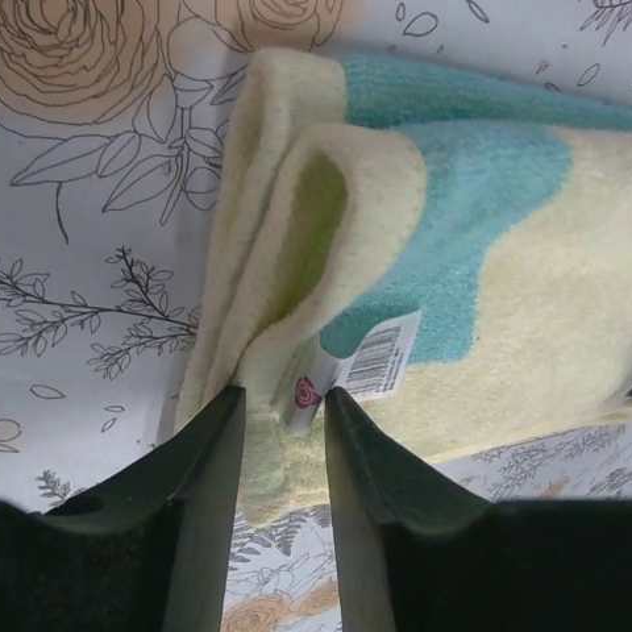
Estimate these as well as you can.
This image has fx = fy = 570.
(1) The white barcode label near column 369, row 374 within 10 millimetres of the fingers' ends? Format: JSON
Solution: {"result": false}
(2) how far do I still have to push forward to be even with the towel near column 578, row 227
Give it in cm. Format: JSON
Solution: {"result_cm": 4.1}
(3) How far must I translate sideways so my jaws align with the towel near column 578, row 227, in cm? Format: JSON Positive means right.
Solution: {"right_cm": 8.3}
